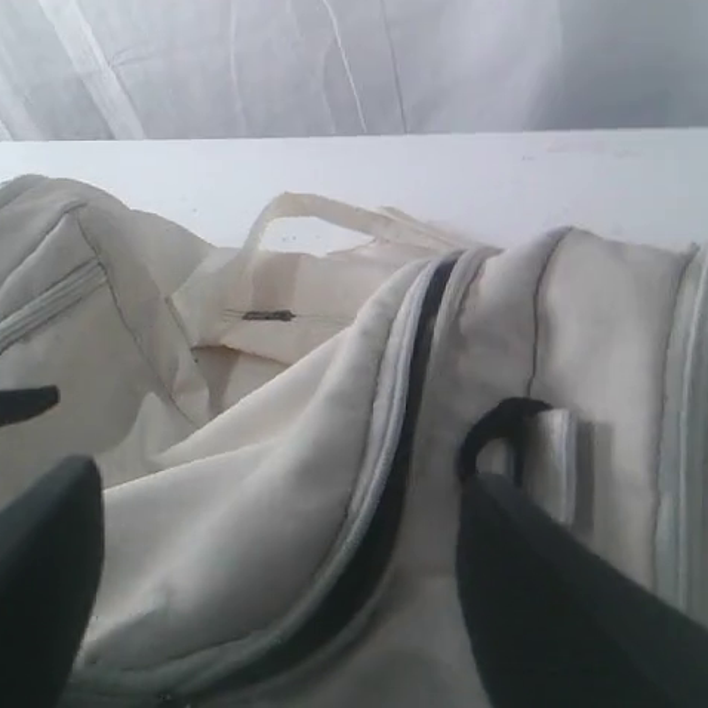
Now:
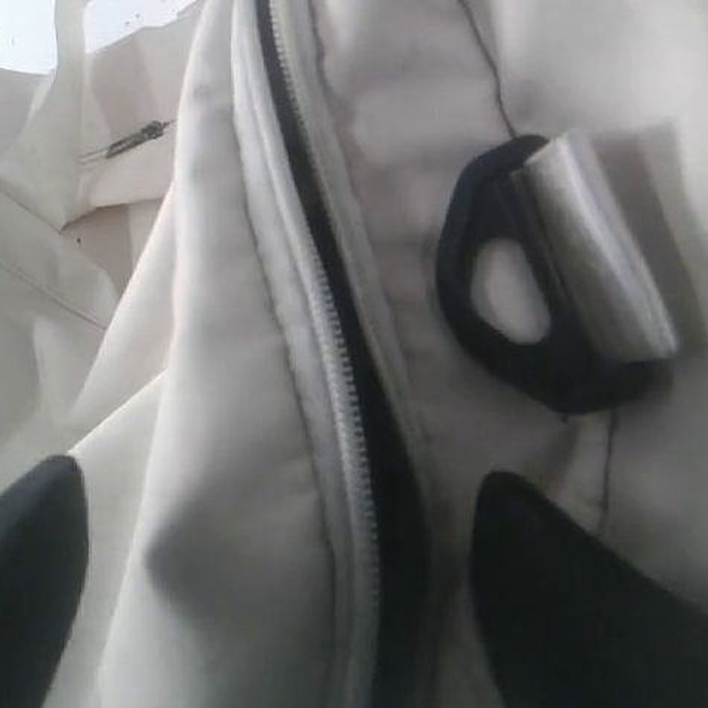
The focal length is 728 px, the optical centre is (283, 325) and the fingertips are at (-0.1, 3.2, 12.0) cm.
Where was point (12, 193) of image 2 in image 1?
[174, 312]
